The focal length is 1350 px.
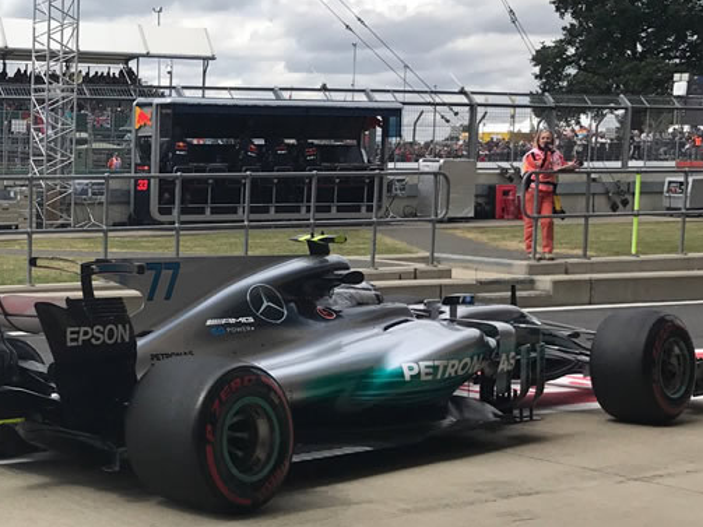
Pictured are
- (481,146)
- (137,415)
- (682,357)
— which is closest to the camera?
(137,415)

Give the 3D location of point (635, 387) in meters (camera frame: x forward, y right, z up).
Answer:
(8.77, 1.84, -0.80)

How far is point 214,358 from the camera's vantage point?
261 inches

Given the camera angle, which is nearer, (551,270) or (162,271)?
(162,271)

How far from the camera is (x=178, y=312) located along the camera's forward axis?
758 centimetres

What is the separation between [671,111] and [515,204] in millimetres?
6655

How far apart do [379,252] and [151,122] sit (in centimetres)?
1338

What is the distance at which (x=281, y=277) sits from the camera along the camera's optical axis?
7864 millimetres

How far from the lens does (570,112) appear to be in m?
34.6

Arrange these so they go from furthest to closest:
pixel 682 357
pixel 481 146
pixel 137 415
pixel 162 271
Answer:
1. pixel 481 146
2. pixel 682 357
3. pixel 162 271
4. pixel 137 415

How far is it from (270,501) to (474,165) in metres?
25.7

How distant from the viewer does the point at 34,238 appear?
1640 centimetres

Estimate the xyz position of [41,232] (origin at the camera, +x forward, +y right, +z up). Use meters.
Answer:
(14.99, -3.46, 0.34)

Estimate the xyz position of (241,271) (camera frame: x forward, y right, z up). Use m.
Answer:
(7.79, -0.64, -0.05)

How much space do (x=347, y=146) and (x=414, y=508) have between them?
26653 mm

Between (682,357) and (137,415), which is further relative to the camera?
(682,357)

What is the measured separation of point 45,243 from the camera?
15.9m

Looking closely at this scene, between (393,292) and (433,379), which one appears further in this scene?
(393,292)

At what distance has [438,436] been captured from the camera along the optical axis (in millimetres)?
8441

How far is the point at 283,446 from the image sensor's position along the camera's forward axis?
6.66 m

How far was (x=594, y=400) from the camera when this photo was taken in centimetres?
1016

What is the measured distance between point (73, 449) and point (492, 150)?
90.6 feet

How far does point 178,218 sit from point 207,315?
25.9 ft
